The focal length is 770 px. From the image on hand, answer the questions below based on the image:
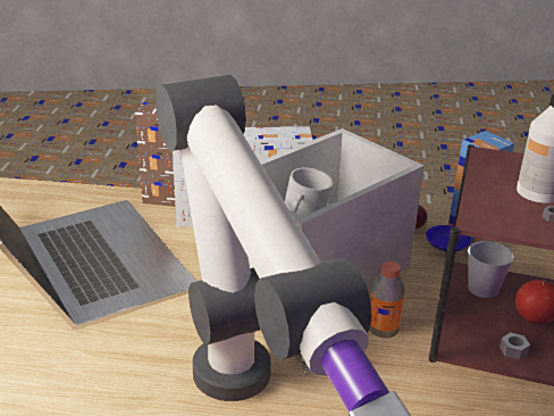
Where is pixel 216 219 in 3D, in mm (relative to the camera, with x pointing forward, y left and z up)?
(1081, 86, -17)

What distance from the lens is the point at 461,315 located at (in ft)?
4.42

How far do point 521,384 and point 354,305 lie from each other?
50.5cm

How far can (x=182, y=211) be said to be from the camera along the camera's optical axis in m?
1.56

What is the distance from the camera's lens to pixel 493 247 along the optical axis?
55.35 inches

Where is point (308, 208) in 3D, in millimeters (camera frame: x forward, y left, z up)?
(1317, -54, -1)

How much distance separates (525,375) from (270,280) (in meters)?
0.58

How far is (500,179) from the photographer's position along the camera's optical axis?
1.26m

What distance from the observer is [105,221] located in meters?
1.57

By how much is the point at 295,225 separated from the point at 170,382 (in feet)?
1.37

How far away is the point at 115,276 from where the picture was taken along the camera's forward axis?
1408mm

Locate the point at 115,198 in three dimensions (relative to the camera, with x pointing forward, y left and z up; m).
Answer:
(1.679, 0.357, 0.021)

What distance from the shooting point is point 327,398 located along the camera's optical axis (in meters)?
1.17

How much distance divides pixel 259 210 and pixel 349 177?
609 mm

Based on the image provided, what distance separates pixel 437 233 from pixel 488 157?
11.15 inches

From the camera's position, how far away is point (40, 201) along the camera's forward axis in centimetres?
165.9

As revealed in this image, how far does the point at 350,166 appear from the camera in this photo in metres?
1.50
